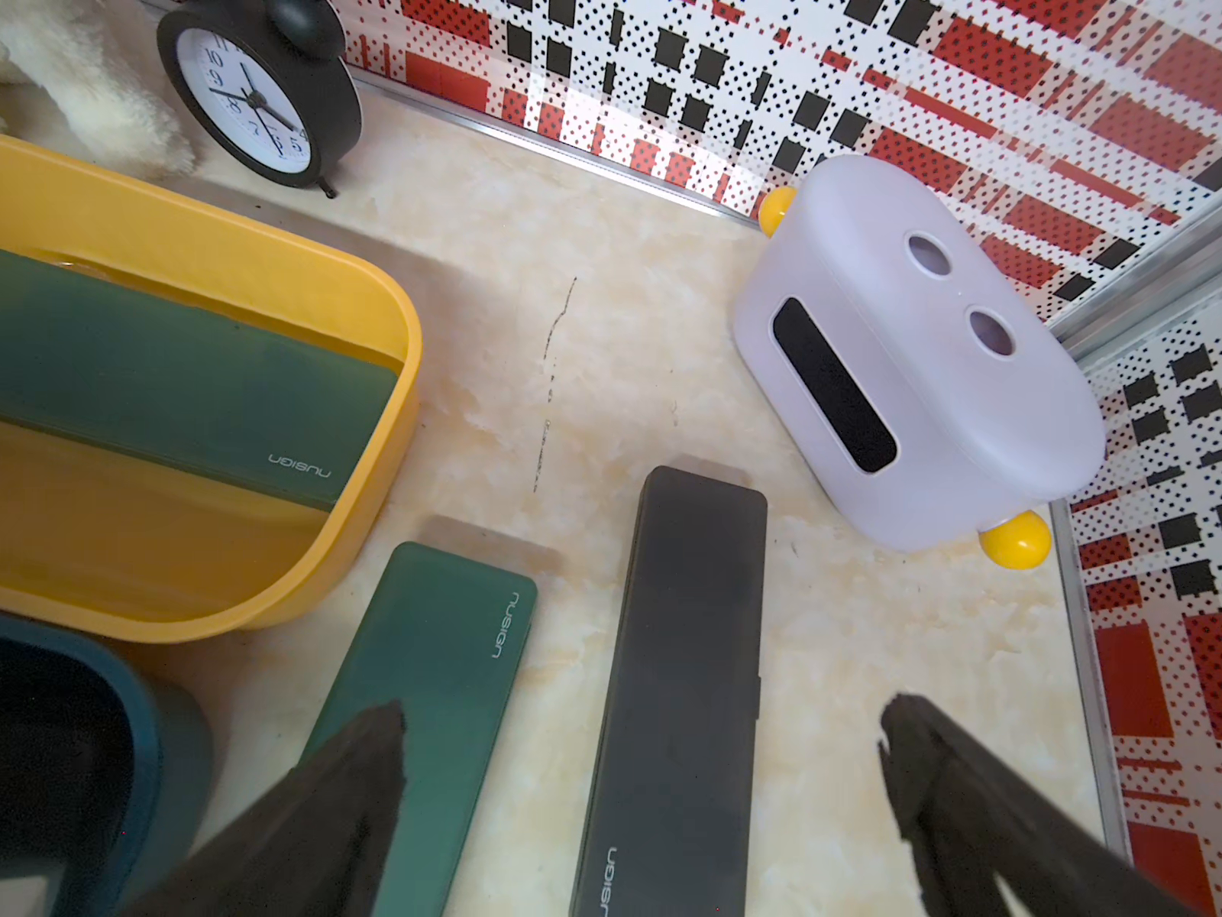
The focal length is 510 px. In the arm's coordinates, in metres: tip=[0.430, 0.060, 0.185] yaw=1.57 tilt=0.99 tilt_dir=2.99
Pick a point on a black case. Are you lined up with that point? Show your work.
Black case: pixel (667, 826)
Spot straight below the gripper: (560, 752)
Offset right in the image ≈ 0.045 m
Offset up in the image ≈ -0.025 m
Image right, in the arm's axes = (cos(yaw), sin(yaw)) = (cos(1.57), sin(1.57)) = (0.001, 1.000)
Image up, in the arm's axes = (-sin(yaw), cos(yaw)) = (-1.000, 0.001)
Move = offset right × image right + offset up × image up = 0.045 × (0.001, 1.000) + (-0.025) × (-1.000, 0.001) = (0.025, 0.045) m
Target = tip + move = (0.430, 0.060) + (0.025, 0.045) = (0.455, 0.105) m
Length of the move = √(0.025² + 0.045²) = 0.051 m
Lined up (within 0.02 m)? 0.051 ≥ 0.02, so no
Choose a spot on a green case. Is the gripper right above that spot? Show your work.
Green case: pixel (35, 345)
Spot straight below the gripper: (560, 752)
Offset right in the image ≈ -0.252 m
Offset up in the image ≈ 0.148 m
Image right, in the arm's axes = (cos(yaw), sin(yaw)) = (cos(1.57), sin(1.57)) = (0.001, 1.000)
Image up, in the arm's axes = (-sin(yaw), cos(yaw)) = (-1.000, 0.001)
Move = offset right × image right + offset up × image up = -0.252 × (0.001, 1.000) + 0.148 × (-1.000, 0.001) = (-0.148, -0.252) m
Target = tip + move = (0.430, 0.060) + (-0.148, -0.252) = (0.282, -0.192) m
Length of the move = √((-0.148)² + (-0.252)²) = 0.292 m
Lined up (within 0.02 m)? 0.292 ≥ 0.02, so no
